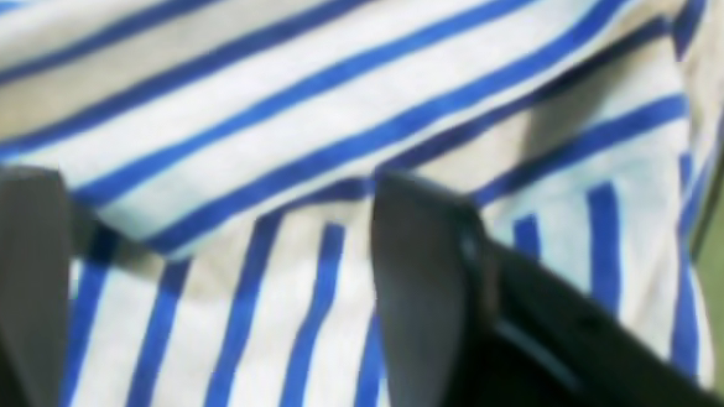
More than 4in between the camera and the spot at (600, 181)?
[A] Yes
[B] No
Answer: [A] Yes
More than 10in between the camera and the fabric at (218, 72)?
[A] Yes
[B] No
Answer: [B] No
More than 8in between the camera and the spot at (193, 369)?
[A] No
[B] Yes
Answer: [A] No
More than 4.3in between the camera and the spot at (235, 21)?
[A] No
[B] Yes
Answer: [B] Yes
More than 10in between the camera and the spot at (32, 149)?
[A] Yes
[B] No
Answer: [B] No
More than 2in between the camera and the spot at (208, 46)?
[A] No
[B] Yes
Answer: [B] Yes
